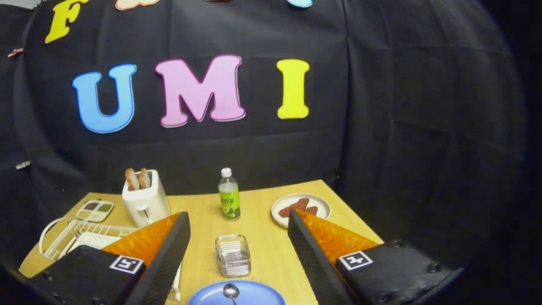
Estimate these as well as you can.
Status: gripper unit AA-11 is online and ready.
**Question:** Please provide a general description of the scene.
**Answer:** A light wooden table stands before a black cloth backdrop decorated with large colourful letters. Various kitchen items and a drink bottle are arranged on the table. Two dark gripper fingers with orange inner surfaces and square black-and-white markers extend into the foreground.

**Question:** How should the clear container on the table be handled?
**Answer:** It should be grasped gently by its opposite sides and kept level, as it may be fragile.

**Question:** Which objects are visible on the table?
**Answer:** The table holds a white toaster with bread, a green bottle, a clear square container, a blue plate with a spoon, a pale plate with reddish-brown food, and a white rack.

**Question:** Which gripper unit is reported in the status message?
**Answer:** The status message reports gripper unit AA-11.

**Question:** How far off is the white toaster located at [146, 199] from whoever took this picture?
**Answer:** Roughly 49.1 centimetres.

